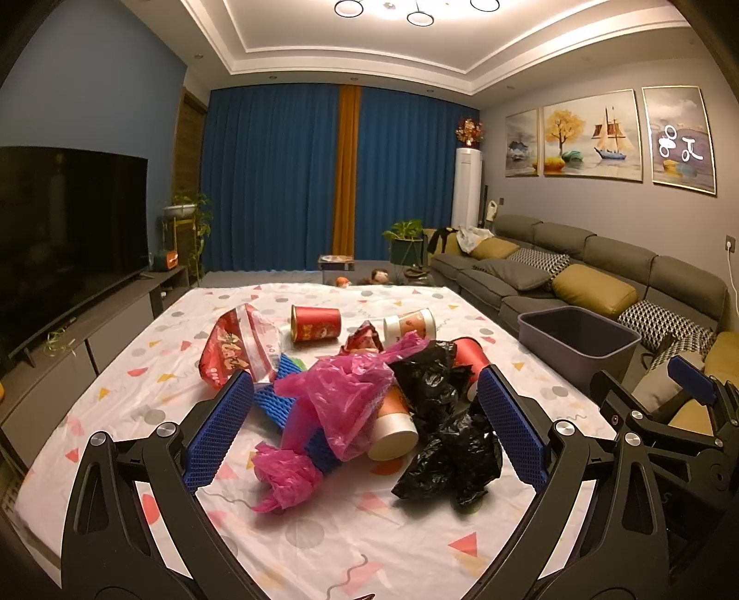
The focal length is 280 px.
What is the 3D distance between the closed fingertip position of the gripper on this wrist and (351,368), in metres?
0.115

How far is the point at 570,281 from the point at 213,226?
142.65 inches

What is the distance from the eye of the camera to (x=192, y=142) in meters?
2.464

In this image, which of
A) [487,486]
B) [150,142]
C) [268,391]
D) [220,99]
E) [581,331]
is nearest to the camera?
[487,486]

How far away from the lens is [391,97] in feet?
9.643

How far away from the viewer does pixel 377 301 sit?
2.248 ft

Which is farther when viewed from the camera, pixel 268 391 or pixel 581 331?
pixel 581 331

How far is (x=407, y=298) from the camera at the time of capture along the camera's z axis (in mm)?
722

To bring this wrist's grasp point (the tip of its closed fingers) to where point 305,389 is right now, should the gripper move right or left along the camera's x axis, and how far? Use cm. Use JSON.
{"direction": "left", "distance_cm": 5.1}

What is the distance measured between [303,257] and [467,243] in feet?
6.197

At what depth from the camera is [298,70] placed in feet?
7.705

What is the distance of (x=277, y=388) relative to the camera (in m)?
0.232

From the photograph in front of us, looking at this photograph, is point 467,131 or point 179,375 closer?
point 179,375

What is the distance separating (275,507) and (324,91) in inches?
147.38

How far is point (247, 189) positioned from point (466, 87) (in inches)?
117.31

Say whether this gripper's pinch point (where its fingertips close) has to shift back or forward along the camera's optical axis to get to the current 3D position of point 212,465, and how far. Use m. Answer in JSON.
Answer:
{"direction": "back", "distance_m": 0.064}

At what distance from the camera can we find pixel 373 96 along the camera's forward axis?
2.901 m

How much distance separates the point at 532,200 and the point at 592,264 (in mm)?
1184

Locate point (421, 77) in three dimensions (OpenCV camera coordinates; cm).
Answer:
(65.2, -254.8, 256.4)

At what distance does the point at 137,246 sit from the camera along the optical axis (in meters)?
1.446

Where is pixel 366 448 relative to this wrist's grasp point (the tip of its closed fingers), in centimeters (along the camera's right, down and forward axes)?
(0.0, 10.3, 9.3)

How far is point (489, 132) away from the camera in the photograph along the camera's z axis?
3027mm

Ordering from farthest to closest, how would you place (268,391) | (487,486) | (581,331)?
(581,331) → (268,391) → (487,486)

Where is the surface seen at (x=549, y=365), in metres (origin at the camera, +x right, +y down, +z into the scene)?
(0.325, 0.129, 0.414)

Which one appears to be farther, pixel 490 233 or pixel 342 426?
pixel 490 233

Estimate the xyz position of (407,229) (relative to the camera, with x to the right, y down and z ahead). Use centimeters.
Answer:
(23.9, -37.5, 163.2)

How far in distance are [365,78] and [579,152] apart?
8.053 feet
